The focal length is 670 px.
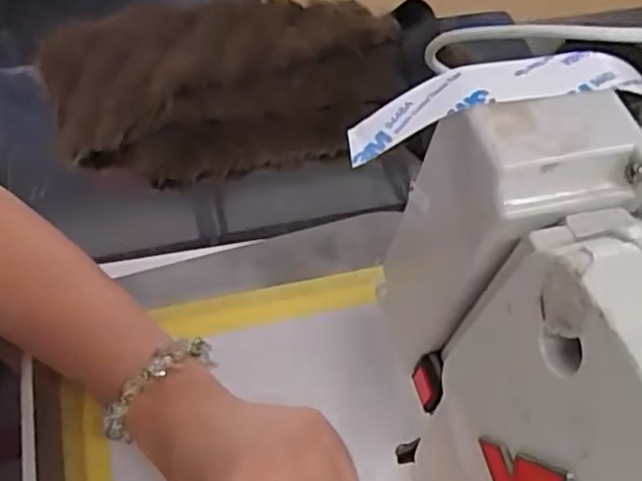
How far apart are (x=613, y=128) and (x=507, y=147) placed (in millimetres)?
31

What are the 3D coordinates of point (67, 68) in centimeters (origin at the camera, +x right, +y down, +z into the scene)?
(-18.0, -12.2, 46.3)

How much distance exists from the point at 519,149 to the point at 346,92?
0.326 metres

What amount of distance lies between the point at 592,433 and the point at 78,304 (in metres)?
0.260

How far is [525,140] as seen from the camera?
7.30 inches

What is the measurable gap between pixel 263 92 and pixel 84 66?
0.125 m

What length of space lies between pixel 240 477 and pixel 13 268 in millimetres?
171

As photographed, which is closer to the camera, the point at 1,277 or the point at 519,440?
the point at 519,440

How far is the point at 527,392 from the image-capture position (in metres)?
0.177

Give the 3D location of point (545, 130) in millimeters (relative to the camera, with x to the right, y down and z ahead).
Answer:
(60, -30, 187)

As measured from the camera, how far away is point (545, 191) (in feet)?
0.593

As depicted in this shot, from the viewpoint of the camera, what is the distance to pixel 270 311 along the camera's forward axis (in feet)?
1.394

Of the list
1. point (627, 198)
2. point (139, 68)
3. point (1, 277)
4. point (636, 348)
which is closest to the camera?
point (636, 348)

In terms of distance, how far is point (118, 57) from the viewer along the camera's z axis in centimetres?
44.5

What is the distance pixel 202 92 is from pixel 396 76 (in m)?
0.146

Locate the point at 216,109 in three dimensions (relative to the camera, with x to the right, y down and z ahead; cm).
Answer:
(-7.4, -9.3, 47.1)

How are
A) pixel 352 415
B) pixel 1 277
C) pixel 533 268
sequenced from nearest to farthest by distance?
pixel 533 268
pixel 1 277
pixel 352 415

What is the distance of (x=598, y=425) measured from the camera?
155 millimetres

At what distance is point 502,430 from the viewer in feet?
0.623

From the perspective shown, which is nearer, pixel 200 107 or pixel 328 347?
pixel 328 347

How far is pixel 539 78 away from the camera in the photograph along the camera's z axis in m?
0.199

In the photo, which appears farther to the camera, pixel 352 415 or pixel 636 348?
pixel 352 415

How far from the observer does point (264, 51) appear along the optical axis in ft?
1.633
